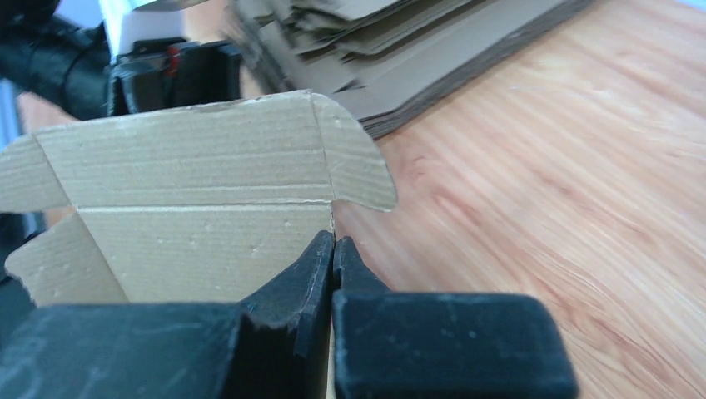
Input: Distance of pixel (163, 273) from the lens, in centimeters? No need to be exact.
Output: Approximately 19 cm.
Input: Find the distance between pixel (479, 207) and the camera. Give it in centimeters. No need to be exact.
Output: It's about 32 cm away.
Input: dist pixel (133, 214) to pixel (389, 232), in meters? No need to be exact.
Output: About 0.21 m, straight-line.
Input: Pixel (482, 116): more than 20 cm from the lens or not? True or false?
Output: true
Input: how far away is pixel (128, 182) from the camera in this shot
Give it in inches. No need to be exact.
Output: Close to 6 in.
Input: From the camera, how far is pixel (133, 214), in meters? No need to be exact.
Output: I'd say 0.17 m.
